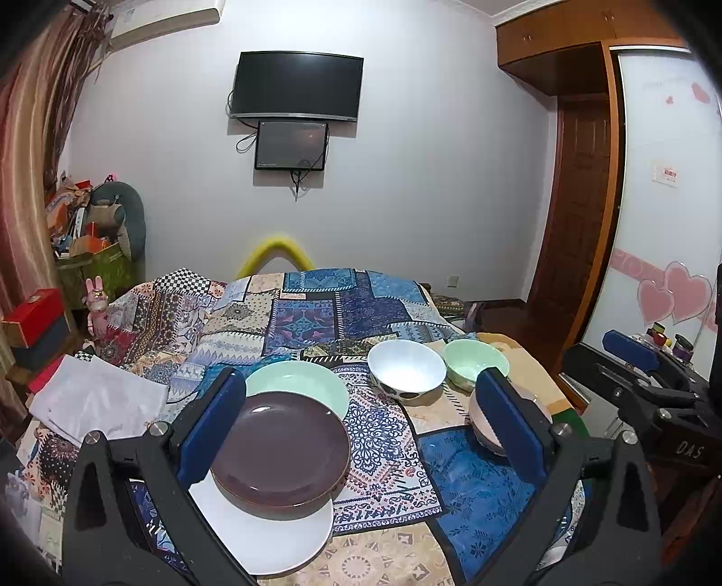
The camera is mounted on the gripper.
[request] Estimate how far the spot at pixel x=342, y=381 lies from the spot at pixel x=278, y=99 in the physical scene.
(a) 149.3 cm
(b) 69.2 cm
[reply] a
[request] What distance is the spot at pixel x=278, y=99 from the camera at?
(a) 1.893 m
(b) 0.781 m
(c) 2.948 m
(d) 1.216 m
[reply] d
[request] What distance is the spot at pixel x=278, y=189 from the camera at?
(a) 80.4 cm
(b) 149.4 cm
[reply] b
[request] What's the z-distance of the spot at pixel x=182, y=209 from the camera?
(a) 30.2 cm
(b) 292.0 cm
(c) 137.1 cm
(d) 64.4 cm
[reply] c
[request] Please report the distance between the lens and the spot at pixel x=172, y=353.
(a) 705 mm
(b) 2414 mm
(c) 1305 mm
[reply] a
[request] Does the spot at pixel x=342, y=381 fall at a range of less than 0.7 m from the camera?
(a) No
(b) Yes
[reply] b
